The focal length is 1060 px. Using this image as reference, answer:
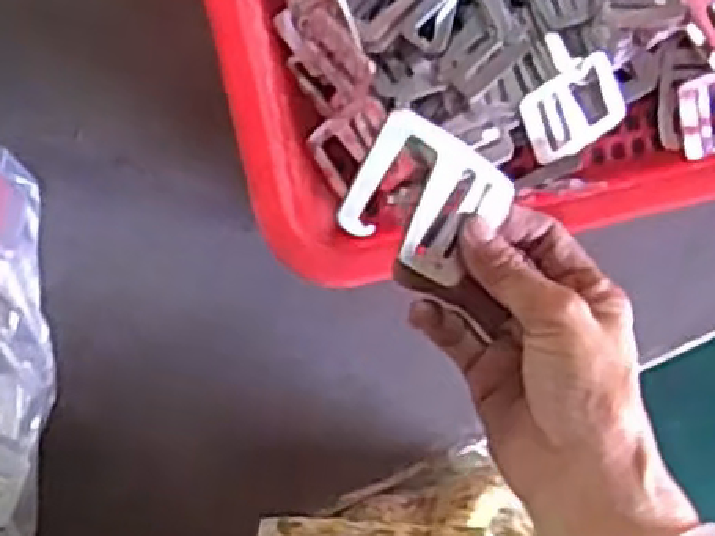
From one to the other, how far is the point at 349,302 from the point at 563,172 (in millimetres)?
148

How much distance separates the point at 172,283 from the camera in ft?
2.071

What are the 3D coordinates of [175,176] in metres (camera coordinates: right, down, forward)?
(-0.106, -0.054, 0.636)

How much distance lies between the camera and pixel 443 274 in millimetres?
425

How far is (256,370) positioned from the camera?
2.051ft

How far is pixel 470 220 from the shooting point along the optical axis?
41.6 centimetres

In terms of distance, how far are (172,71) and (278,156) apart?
0.486 ft

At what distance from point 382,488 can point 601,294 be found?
0.260 metres

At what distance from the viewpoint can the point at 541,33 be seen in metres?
0.590

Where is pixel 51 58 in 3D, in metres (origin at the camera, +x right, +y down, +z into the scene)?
(-0.180, -0.124, 0.652)

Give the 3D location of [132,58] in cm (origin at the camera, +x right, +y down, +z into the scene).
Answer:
(-13.3, -12.5, 64.8)

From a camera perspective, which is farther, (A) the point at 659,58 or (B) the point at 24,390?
(A) the point at 659,58

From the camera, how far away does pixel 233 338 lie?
627 millimetres

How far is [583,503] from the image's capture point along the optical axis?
14.82 inches

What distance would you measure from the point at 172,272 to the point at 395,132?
0.858ft

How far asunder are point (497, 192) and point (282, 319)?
227 mm

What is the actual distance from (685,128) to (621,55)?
60mm

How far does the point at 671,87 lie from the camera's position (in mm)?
623

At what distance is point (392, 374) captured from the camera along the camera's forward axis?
23.74 inches
